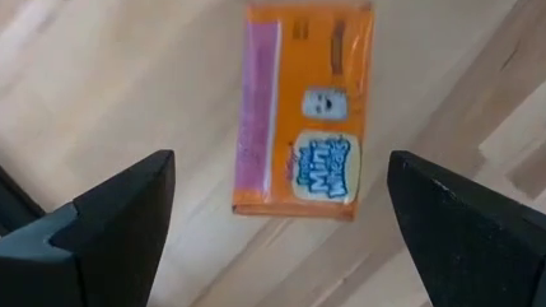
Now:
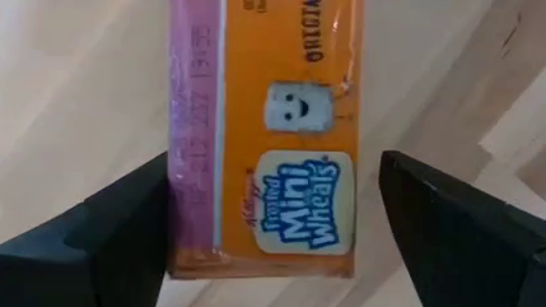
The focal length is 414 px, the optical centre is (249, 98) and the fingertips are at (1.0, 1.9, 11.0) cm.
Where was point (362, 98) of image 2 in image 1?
[369, 100]
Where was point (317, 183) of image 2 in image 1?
[335, 154]
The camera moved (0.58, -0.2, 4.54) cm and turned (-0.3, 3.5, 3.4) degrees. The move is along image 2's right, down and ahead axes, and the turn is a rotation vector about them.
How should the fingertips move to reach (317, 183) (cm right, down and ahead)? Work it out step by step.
Same point in image 1: (335, 154)
Lens distortion: small
With the camera's turn undone = (335, 154) rotated by (0.3, -3.5, -3.4) degrees = (312, 147)
Disparity in y = 147 - 183 = -36 px
Pixels from centre = 147 - 98 = 49 px
Depth = (focal length * move down - pixels from centre * move ahead) / disparity = (414 * (-0.2) - 49 * 4.54) / (-36) = (-82.8 - 222.46) / (-36) = -305.26 / (-36) = 8.5 cm
Right of the camera = (x - centre x) * depth / focal length = (317 - 249) * 8.5 / 414 = 1.4 cm
Down from the camera = (y - centre y) * depth / focal length = (183 - 98) * 8.5 / 414 = 1.7 cm
From the fingertips = (right, down, depth) - fingertips = (1.4, 1.7, 8.5) - (1.0, 1.9, 11.0) = (0.4, -0.2, -2.5) cm
Would the fingertips close on that exact spot? maybe
